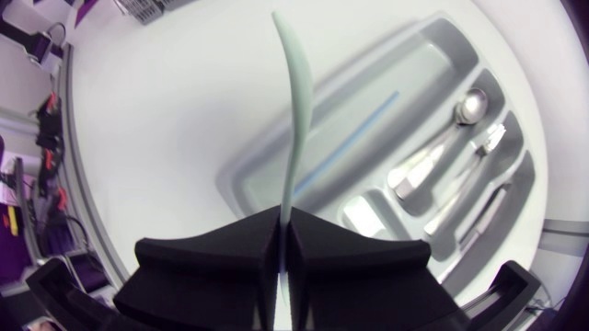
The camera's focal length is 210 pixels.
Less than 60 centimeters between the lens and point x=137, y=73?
yes
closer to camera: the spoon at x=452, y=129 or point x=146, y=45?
The spoon at x=452, y=129 is the nearer one.
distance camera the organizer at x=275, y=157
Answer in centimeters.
Looks like 21.6 centimeters.
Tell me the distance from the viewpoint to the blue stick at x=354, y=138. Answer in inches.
Close to 8.4 inches.
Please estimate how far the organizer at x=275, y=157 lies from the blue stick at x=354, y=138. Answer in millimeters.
About 86 millimeters, straight-line.
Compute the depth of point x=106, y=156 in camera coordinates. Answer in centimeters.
Estimated at 24.6 centimeters.
